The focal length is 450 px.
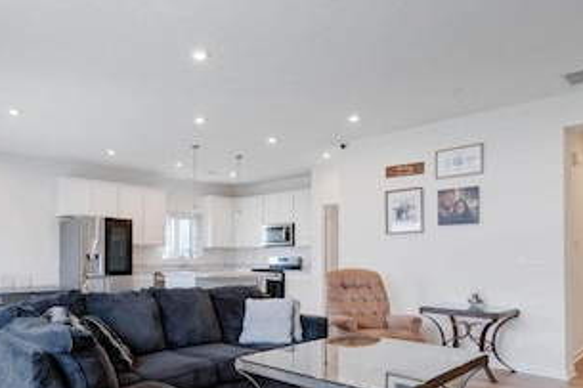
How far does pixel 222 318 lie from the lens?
366cm

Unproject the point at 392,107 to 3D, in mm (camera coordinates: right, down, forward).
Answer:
(906, -811, 5034)

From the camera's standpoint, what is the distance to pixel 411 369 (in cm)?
259

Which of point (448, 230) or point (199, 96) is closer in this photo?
point (199, 96)

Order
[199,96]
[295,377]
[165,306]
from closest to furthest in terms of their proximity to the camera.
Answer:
[295,377] < [165,306] < [199,96]

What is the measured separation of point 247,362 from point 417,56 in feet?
8.56

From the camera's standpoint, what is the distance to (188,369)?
8.84ft

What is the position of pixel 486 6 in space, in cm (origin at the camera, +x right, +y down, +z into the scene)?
(108, -108, 321)

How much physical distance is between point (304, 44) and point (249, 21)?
529mm

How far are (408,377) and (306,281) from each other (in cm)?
573

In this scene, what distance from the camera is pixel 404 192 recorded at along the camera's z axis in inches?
226

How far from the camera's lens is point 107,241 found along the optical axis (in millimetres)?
6358

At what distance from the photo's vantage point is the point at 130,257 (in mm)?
6665

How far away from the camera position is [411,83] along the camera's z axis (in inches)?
173

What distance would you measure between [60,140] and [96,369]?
188 inches

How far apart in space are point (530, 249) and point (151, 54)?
4.00 meters

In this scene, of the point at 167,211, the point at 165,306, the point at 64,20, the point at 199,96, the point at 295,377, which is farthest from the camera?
the point at 167,211

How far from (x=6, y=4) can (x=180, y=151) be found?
13.1 ft

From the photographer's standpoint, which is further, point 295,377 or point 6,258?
point 6,258

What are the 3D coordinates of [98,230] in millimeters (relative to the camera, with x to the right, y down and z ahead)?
(-2904, 540, 6239)

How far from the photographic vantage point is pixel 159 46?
10.8 ft

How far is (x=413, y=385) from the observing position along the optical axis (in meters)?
2.28

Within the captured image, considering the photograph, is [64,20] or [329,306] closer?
[64,20]
